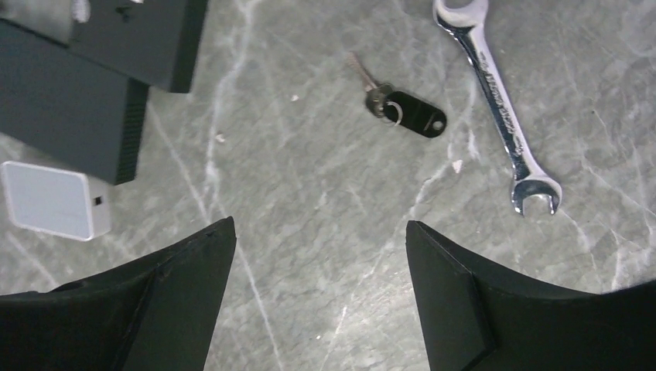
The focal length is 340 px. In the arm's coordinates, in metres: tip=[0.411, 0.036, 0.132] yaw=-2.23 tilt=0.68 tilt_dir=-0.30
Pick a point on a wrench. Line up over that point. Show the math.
Wrench: at (499, 100)
Spot straight below the gripper: (370, 171)
Offset right in the image ≈ 0.087 m
Offset up in the image ≈ 0.055 m
Image right, in the arm's axes = (cos(yaw), sin(yaw)) = (cos(-2.23), sin(-2.23)) = (-0.612, -0.790)
Image up, in the arm's axes = (-sin(yaw), cos(yaw)) = (0.790, -0.612)
Move = offset right * image right + offset up * image up = 0.087 * (-0.612, -0.790) + 0.055 * (0.790, -0.612) = (-0.010, -0.102) m
New position = tip + move = (0.411, 0.036) + (-0.010, -0.102) = (0.401, -0.066) m
Length of the move = sqrt((-0.010)^2 + (-0.102)^2) = 0.102 m
Lined up before the move (within 0.02 m)? 0.102 >= 0.02, so no
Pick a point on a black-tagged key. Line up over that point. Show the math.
Black-tagged key: at (406, 114)
Spot straight below the gripper: (370, 171)
Offset right in the image ≈ 0.026 m
Offset up in the image ≈ 0.044 m
Image right, in the arm's axes = (cos(yaw), sin(yaw)) = (cos(-2.23), sin(-2.23)) = (-0.612, -0.790)
Image up, in the arm's axes = (-sin(yaw), cos(yaw)) = (0.790, -0.612)
Move = offset right * image right + offset up * image up = 0.026 * (-0.612, -0.790) + 0.044 * (0.790, -0.612) = (0.019, -0.047) m
New position = tip + move = (0.411, 0.036) + (0.019, -0.047) = (0.430, -0.011) m
Length of the move = sqrt(0.019^2 + (-0.047)^2) = 0.051 m
Lined up before the move (within 0.02 m)? 0.051 >= 0.02, so no
